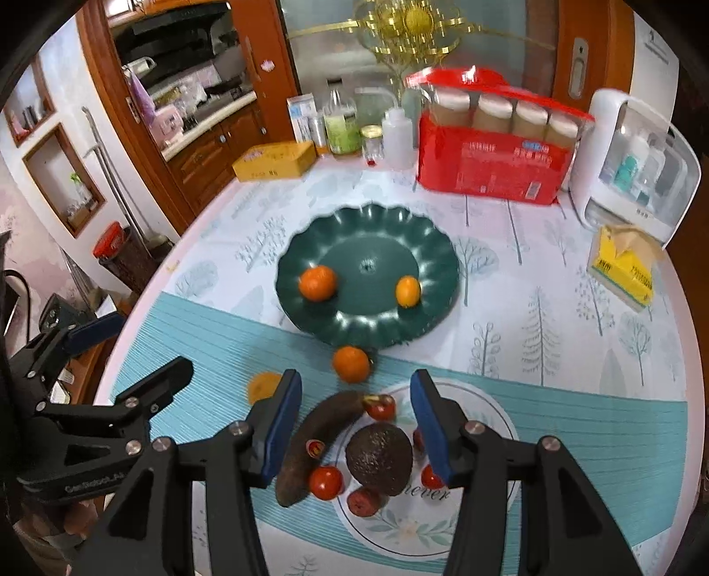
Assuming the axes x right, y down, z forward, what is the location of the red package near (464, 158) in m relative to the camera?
0.174, -0.234, 0.364
